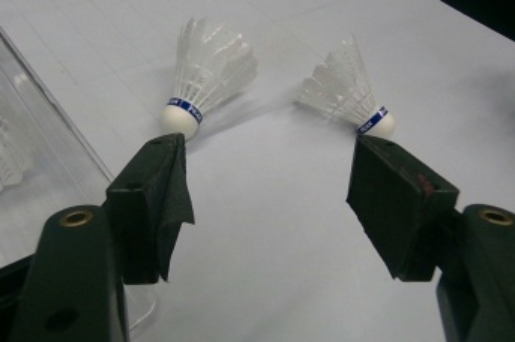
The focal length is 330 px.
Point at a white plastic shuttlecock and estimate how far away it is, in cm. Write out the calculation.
Position in the image: (215, 69)
Endpoints: (176, 74), (241, 88)
Size in the image = sqrt((241 - 176)^2 + (88 - 74)^2) = 66 px
Actual size: about 4.7 cm
Depth = focal length * actual size / size in the image = 330 * 4.7 / 66 = 23.5 cm
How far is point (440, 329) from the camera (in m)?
0.185
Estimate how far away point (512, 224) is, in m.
0.072
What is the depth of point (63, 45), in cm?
26.4
